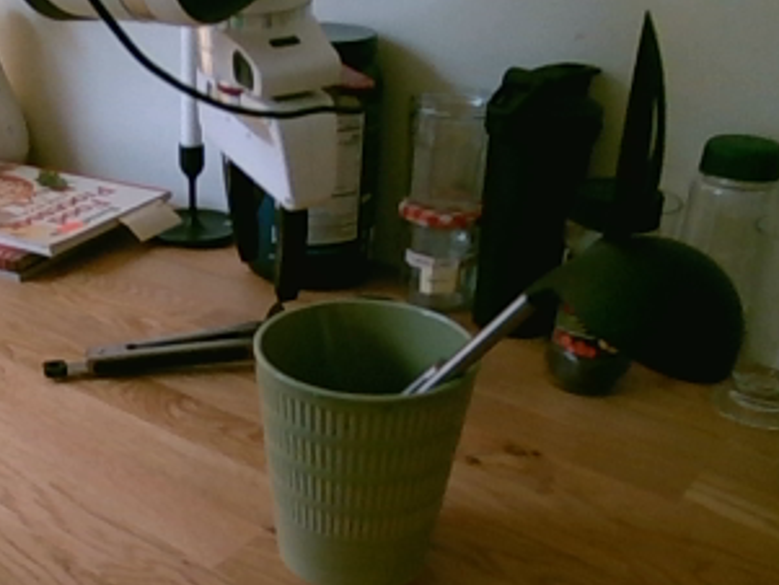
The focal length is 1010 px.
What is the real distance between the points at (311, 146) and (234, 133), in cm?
10.9
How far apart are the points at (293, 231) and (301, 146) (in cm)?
9.0
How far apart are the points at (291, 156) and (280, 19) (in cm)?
9.6
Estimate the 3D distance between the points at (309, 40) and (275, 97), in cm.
4.8
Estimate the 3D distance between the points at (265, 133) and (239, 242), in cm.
15.2
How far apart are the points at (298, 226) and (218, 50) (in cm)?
14.1
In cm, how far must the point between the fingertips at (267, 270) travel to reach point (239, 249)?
4.1
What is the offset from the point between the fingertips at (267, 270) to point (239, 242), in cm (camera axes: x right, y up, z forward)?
-2.4, 2.8, 2.1
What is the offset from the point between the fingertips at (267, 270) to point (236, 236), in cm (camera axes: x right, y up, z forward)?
-2.6, 3.2, 1.7
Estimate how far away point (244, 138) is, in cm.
76.9
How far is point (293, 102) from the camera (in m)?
0.69
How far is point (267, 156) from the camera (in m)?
0.73
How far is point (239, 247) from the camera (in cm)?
87.9
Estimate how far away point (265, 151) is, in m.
0.74
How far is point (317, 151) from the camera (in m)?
0.70
